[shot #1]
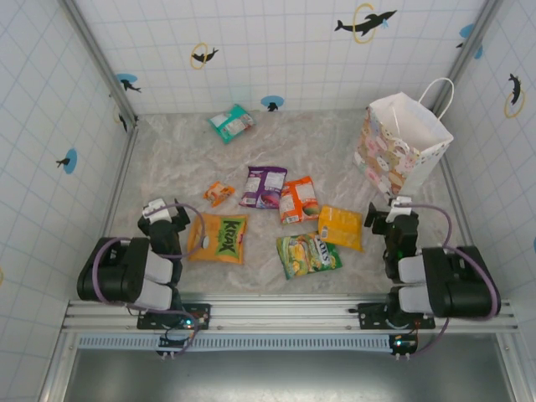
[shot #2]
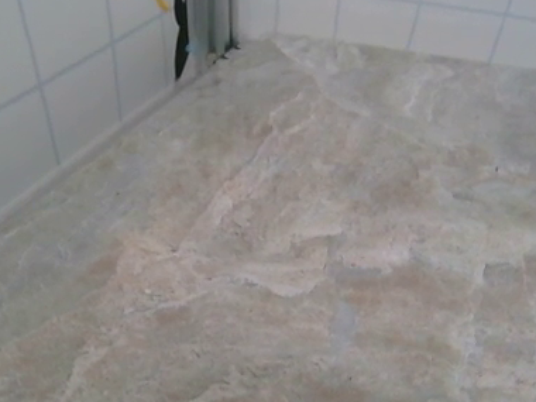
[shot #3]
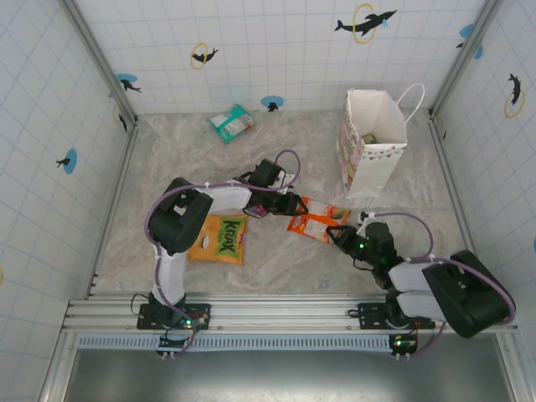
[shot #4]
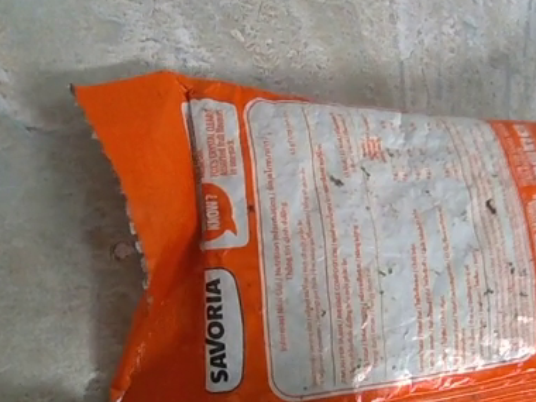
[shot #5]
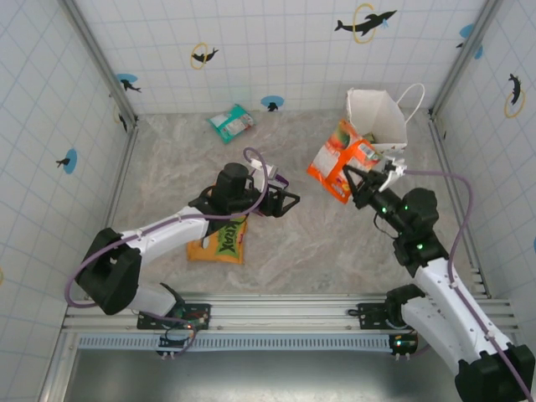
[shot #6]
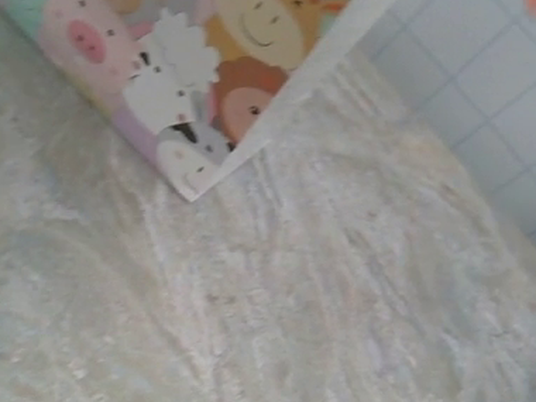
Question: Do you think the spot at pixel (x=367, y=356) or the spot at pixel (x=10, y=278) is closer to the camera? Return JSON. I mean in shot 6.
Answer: {"value": "spot at pixel (x=10, y=278)"}

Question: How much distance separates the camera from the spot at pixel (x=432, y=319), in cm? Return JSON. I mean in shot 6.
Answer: {"value_cm": 42.3}

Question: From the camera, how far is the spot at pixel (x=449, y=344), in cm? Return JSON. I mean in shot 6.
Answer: {"value_cm": 41.8}

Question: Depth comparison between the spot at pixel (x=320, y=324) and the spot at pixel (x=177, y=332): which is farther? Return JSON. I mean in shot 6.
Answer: {"value": "spot at pixel (x=320, y=324)"}

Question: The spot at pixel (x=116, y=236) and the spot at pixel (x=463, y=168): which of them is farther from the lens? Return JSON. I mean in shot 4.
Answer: {"value": "spot at pixel (x=463, y=168)"}

